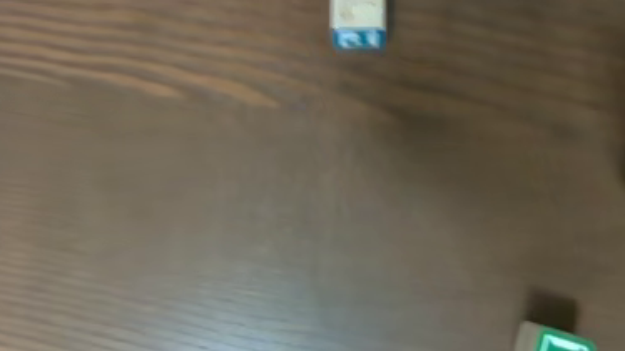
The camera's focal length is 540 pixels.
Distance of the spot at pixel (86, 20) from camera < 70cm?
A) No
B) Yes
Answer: B
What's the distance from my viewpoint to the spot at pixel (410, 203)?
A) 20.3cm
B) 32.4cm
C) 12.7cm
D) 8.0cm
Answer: B
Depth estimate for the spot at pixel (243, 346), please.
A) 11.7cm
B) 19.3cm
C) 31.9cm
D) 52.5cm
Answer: C
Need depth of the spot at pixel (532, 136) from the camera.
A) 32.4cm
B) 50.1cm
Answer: A
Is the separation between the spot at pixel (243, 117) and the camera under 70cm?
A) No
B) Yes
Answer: B
